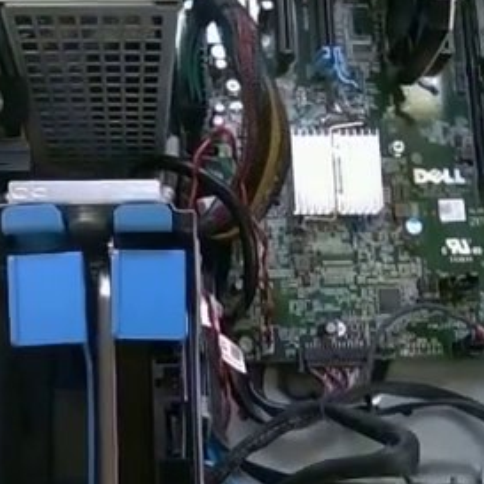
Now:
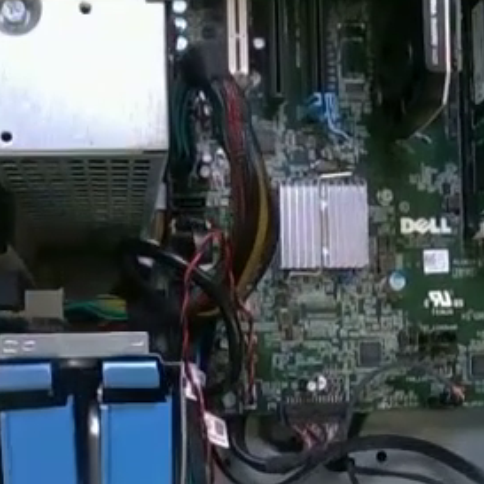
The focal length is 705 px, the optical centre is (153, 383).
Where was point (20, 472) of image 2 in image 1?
[27, 318]
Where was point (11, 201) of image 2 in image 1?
[26, 92]
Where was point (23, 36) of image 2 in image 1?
out of view
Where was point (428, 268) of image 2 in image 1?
[444, 217]
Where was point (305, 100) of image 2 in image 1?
[314, 58]
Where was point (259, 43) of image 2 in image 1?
[268, 4]
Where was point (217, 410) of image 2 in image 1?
[232, 339]
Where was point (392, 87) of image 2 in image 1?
[399, 32]
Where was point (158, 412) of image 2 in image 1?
[171, 259]
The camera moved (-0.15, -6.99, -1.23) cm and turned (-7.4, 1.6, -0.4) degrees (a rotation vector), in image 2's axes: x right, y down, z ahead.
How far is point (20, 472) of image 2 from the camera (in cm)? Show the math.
In image 1: (27, 318)
Lens distortion: small
With the camera's turn undone = (27, 318) rotated by (7.4, -1.6, 0.4) degrees = (5, 223)
Parallax in y = 223 - 472 = -249 px
Pixels from centre = 223 - 383 = -160 px
Depth = (focal length * move down - pixels from centre * move ahead) / parallax = (705 * (-6.99) - (-160) * (-1.23)) / (-249) = (-4927.95 - 196.8) / (-249) = -5124.75 / (-249) = 20.6 cm
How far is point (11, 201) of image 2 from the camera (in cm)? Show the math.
In image 1: (26, 92)
Lens distortion: small
With the camera's turn undone = (26, 92) rotated by (7.4, -1.6, 0.4) degrees = (-1, -24)
Parallax in y = -24 - 201 = -225 px
Pixels from centre = -24 - 383 = -407 px
Depth = (focal length * move down - pixels from centre * move ahead) / parallax = (705 * (-6.99) - (-407) * (-1.23)) / (-225) = (-4927.95 - 500.61) / (-225) = -5428.56 / (-225) = 24.1 cm
